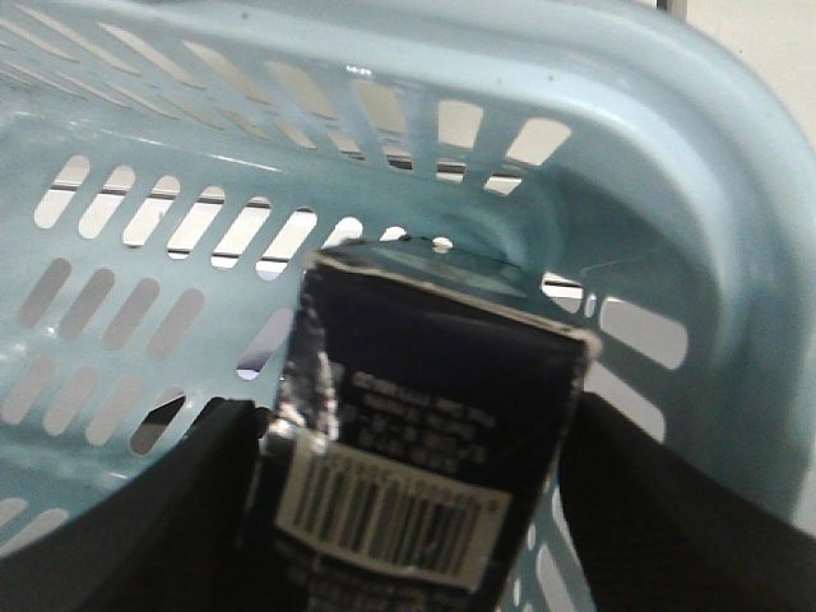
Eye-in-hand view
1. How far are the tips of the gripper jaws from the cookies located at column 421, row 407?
4 cm
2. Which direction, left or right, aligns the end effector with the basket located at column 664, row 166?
right
